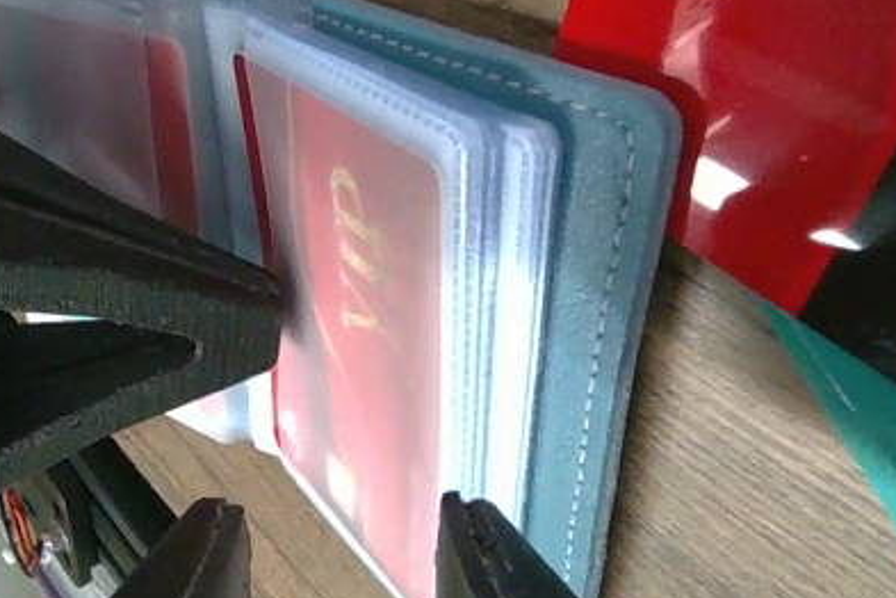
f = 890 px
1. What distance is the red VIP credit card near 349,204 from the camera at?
12.3 centimetres
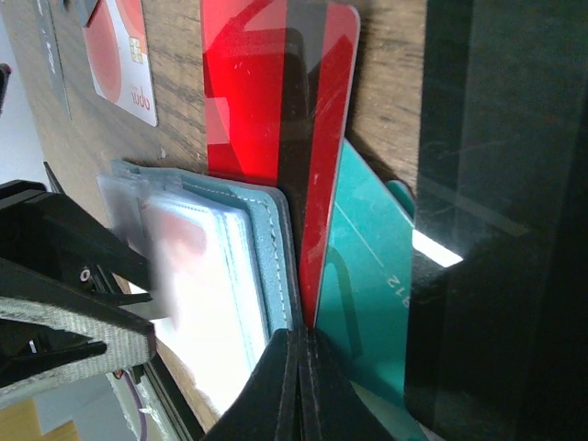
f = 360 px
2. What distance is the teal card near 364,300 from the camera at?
7.5 centimetres
